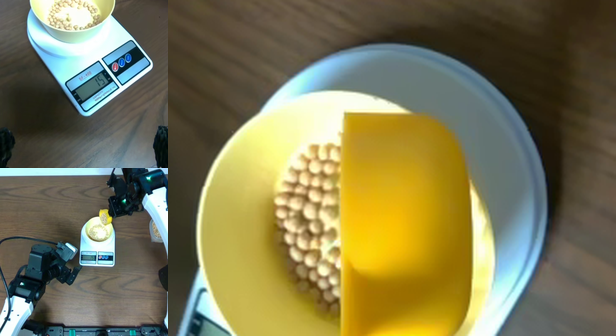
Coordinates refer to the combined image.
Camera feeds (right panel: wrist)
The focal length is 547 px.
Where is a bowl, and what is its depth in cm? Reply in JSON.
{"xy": [231, 237], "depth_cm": 23.5}
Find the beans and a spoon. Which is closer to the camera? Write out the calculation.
Beans: at (306, 224), depth ≈ 25.0 cm
Spoon: at (401, 237), depth ≈ 10.5 cm
Depths: 10.5 < 25.0
Answer: spoon
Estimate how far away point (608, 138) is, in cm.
24.5
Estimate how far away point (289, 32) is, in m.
0.288
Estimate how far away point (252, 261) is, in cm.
24.3
